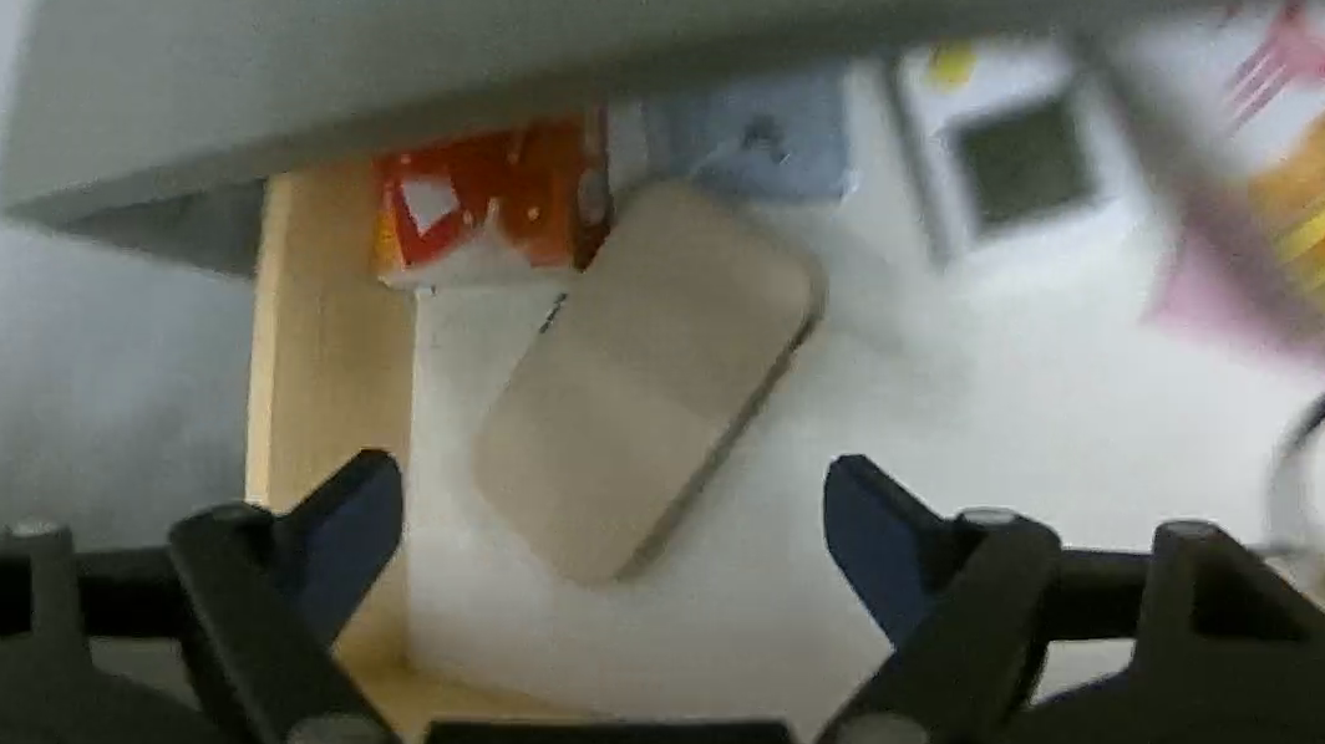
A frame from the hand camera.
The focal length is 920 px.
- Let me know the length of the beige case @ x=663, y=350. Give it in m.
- around 0.113 m
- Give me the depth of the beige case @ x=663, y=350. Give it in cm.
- around 25.2 cm
